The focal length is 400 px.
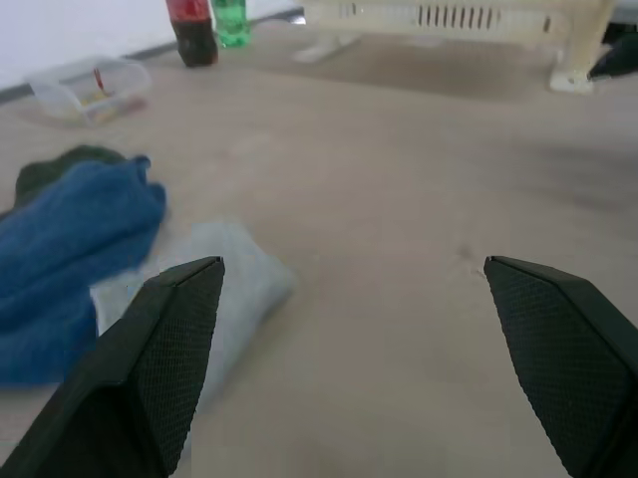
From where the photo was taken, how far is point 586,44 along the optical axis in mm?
463

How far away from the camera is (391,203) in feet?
0.92

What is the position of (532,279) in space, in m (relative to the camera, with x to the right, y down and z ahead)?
(0.046, 0.008, 0.082)

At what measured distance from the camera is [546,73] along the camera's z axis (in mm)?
481

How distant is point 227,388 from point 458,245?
0.16 m

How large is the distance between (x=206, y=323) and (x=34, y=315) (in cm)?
16.9

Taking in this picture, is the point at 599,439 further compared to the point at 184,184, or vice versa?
the point at 184,184

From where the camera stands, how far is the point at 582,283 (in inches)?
2.92

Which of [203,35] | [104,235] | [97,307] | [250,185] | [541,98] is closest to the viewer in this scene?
[97,307]

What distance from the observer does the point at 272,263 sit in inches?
9.20

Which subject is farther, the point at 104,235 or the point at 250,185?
the point at 250,185

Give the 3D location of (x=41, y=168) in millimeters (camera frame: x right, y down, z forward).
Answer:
(-225, -59, 316)

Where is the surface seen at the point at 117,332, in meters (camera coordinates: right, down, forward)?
(-0.033, 0.015, 0.065)

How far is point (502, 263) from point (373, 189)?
0.20 m

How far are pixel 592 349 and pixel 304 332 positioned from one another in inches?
5.76

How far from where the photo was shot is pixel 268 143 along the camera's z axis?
1.221ft

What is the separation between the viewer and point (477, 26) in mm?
428

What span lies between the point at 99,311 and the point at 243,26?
2.135 feet

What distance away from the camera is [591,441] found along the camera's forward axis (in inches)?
2.52

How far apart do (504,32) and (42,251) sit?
47.3 cm

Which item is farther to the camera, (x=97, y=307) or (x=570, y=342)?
(x=97, y=307)

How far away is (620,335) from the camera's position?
63 mm

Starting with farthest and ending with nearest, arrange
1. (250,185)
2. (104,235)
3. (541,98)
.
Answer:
(541,98) → (250,185) → (104,235)
